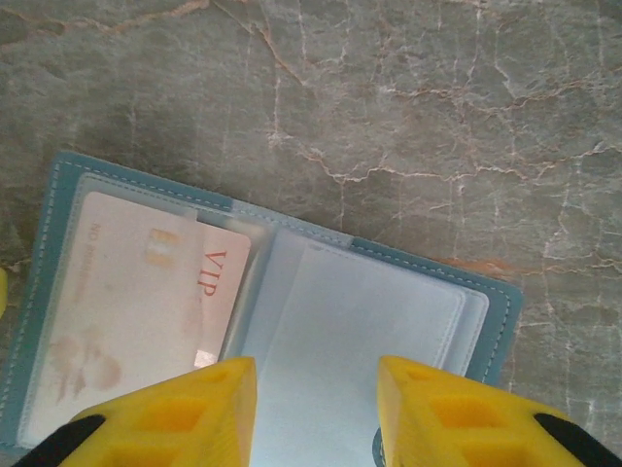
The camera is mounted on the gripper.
- What's the distance from my viewpoint to the spot at (287, 137)?
[A] 12.8 cm [B] 54.1 cm [C] 26.3 cm
- [A] 12.8 cm
- Kindly provide the distance between the spot at (278, 26) and the pale pink credit card at (146, 302).
[A] 10.2 cm [B] 21.6 cm
- [A] 10.2 cm
- Depth reading at the pale pink credit card at (146, 302)?
[A] 12.7 cm [B] 43.0 cm [C] 23.4 cm [D] 6.9 cm
- [A] 12.7 cm
